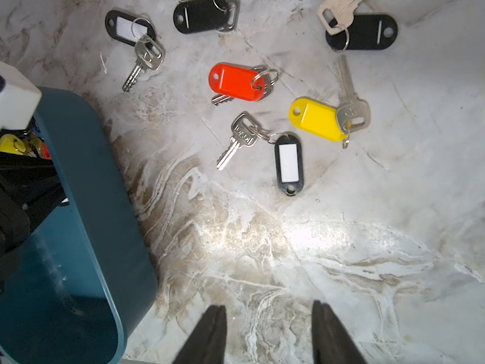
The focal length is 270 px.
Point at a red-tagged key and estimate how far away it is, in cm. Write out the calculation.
Pixel: (231, 79)
Edge pixels: (209, 76), (266, 89)
Apparent size = sqrt((266 - 209)^2 + (89 - 76)^2) = 58 px
Real size ≈ 5.0 cm
Depth = focal length * real size / apparent size = 270 * 5.0 / 58 = 23.3 cm
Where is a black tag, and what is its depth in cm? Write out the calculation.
Pixel: (289, 175)
Edge pixels: (287, 134), (291, 195)
Apparent size = sqrt((291 - 287)^2 + (195 - 134)^2) = 61 px
Real size ≈ 4.9 cm
Depth = focal length * real size / apparent size = 270 * 4.9 / 61 = 21.7 cm
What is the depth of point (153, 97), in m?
0.24
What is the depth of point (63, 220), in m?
0.29
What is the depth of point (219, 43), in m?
0.22
